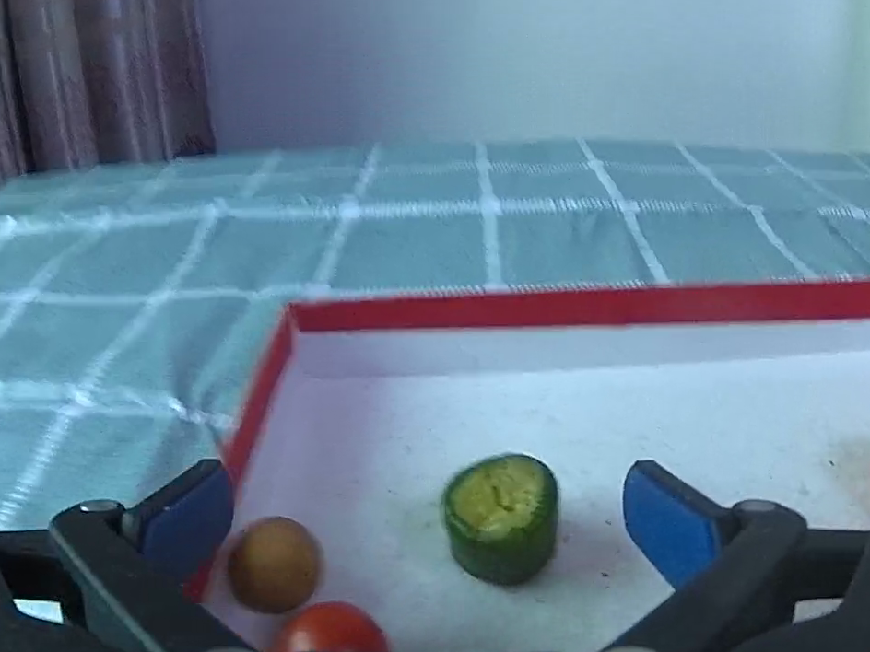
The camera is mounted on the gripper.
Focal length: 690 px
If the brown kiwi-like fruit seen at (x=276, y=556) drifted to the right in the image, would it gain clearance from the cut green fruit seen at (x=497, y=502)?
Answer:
No
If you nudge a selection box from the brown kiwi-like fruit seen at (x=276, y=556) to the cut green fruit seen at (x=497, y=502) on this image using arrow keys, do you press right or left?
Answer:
Right
